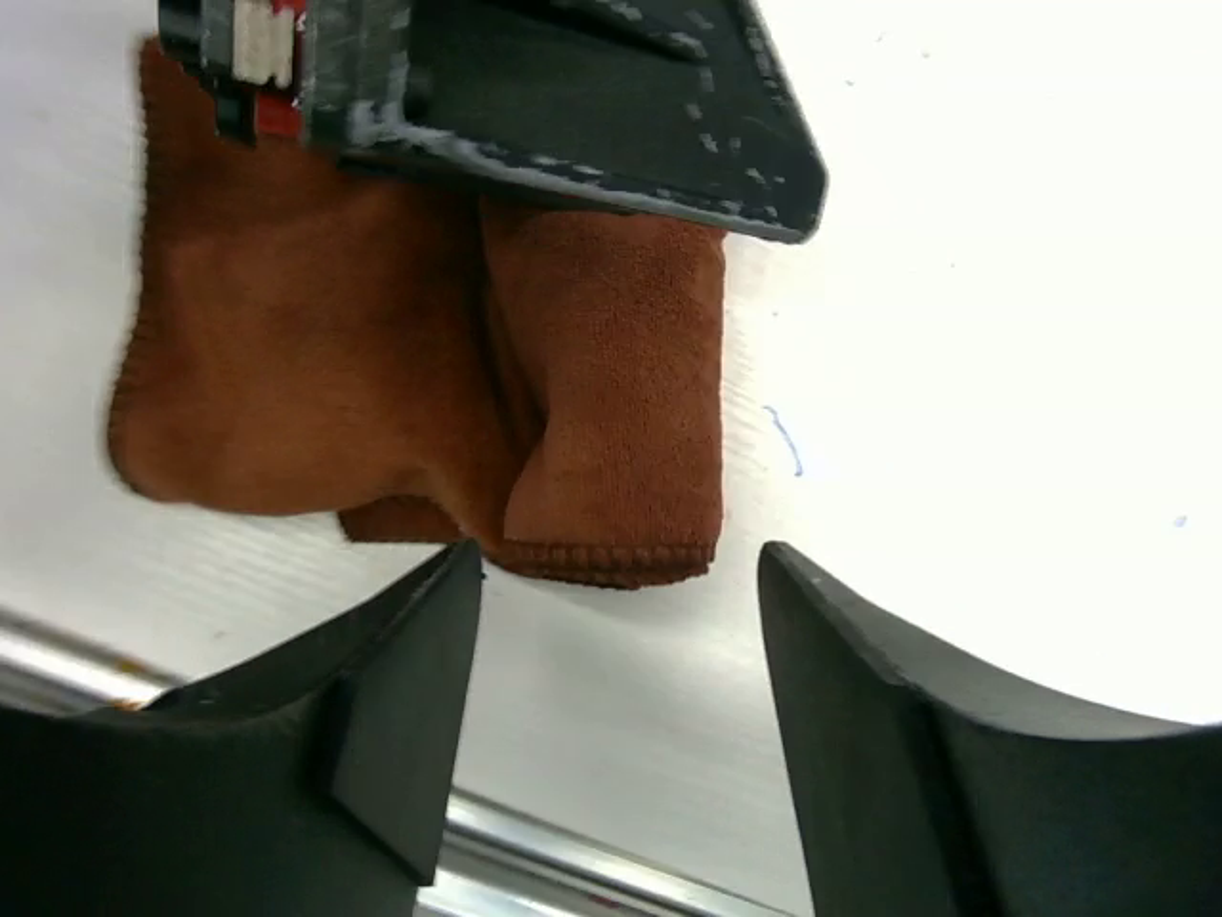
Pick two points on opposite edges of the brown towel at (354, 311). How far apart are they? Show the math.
Actual size ≈ 16.1 cm
Edge pixels: (141, 268), (719, 386)
Size in the image = √((719 - 141)² + (386 - 268)²) = 590 px
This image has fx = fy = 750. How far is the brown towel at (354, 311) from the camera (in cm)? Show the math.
Distance from the camera = focal length × actual size / size in the image = 750 × 16.1 / 590 = 20.5 cm
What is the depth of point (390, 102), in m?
0.086
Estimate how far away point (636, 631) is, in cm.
22.7
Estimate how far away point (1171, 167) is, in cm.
24.6
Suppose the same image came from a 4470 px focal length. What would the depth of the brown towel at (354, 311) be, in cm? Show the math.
Distance from the camera = focal length × actual size / size in the image = 4470 × 16.1 / 590 = 122.0 cm
